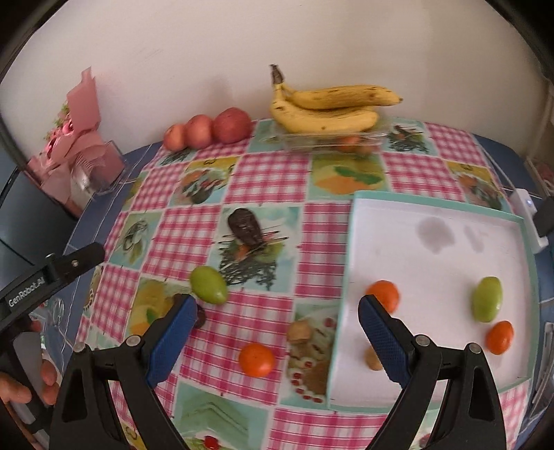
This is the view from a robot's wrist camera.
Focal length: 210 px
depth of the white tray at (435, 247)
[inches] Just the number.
7.8

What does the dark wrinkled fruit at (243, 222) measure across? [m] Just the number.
0.032

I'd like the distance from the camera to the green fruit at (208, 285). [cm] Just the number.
22.0

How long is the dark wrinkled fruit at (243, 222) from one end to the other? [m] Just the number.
0.054

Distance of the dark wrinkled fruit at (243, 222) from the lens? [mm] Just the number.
253

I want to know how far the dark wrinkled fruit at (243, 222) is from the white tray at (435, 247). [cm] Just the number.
23.6

